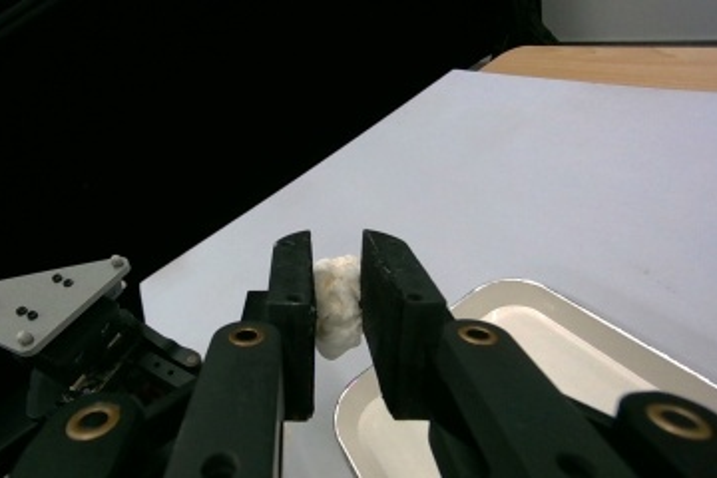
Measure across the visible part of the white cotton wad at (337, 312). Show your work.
Actual size ≈ 2.2 cm
Edge pixels: (336, 258), (339, 355)
Apparent size = √((339 - 336)² + (355 - 258)²) = 97 px
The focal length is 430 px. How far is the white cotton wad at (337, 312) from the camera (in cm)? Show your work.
Depth = focal length · actual size / apparent size = 430 · 2.2 / 97 = 9.8 cm
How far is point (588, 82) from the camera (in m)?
0.412
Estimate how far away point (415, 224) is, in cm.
38.2
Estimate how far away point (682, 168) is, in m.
0.288
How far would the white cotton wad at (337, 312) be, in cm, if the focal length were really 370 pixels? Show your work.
Depth = focal length · actual size / apparent size = 370 · 2.2 / 97 = 8.4 cm
